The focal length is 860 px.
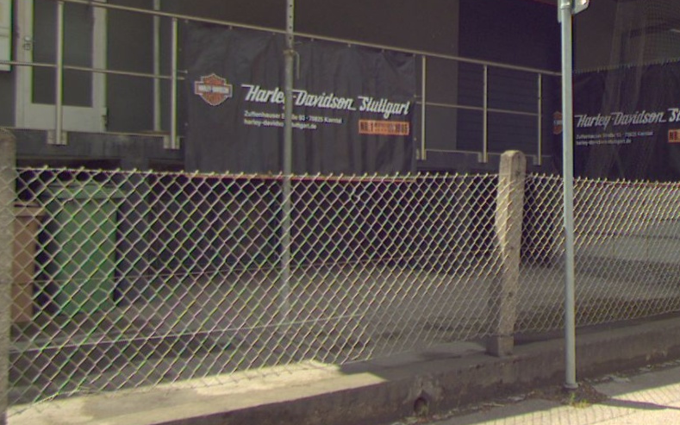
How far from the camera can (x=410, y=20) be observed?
1162 cm

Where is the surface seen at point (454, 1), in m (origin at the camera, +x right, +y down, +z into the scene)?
(1.65, -2.92, 12.06)

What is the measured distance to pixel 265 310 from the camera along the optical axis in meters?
7.53

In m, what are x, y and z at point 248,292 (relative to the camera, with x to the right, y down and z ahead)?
(-0.87, 0.75, 8.53)

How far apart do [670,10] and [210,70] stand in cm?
1046

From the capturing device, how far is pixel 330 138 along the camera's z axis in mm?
8888

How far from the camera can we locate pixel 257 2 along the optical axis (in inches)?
404

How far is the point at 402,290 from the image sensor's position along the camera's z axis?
8768 mm

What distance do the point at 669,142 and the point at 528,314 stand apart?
3.31m

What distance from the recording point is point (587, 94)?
10475 millimetres

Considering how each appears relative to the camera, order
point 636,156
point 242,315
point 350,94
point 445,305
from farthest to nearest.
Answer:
point 636,156, point 350,94, point 445,305, point 242,315

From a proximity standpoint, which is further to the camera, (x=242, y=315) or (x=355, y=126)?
(x=355, y=126)

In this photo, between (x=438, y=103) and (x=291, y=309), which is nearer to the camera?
(x=291, y=309)

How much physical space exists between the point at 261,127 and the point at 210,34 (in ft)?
3.17

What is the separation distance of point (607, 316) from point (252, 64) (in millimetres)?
3998

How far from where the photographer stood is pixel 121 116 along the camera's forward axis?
9889 millimetres

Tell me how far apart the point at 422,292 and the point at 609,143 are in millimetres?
3143

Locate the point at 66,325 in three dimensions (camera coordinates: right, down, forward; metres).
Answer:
(-2.05, 0.82, 6.81)

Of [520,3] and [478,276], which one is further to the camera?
[520,3]

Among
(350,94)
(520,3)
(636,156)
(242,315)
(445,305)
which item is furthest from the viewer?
(520,3)

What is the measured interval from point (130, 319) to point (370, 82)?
360 centimetres

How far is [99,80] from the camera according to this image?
973cm

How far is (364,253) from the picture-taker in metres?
11.2
